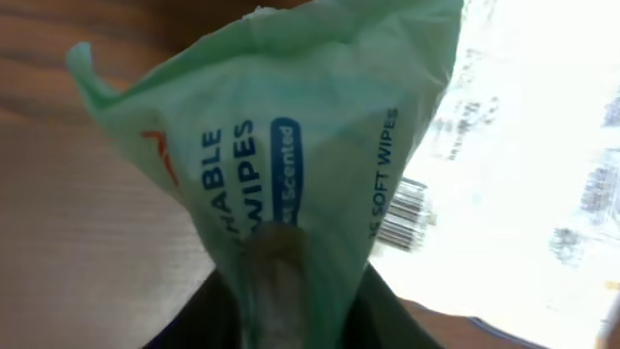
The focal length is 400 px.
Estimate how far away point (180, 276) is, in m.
0.164
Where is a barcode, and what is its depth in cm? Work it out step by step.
Position in the image: (414, 207)
Edges: (395, 247), (420, 182)
Span in pixels = sqrt((420 - 395)^2 + (247 - 182)^2) = 70 px
True span: about 2.3 cm
Distance = focal length * true span / span in pixels = 400 * 2.3 / 70 = 13.1 cm
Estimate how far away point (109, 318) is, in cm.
16.1
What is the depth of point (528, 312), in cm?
13.5
